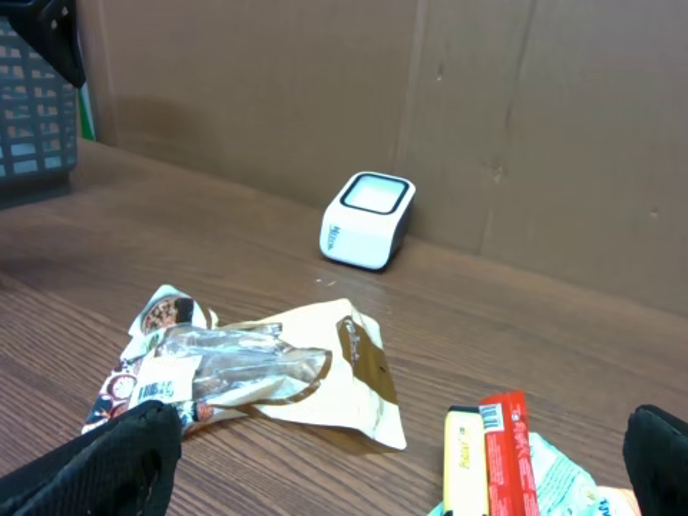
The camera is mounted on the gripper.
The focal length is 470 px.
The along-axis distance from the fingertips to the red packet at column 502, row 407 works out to 0.183 m.
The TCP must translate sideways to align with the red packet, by 0.068 m right.
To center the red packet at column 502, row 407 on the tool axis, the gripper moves 0.068 m right and 0.163 m down.
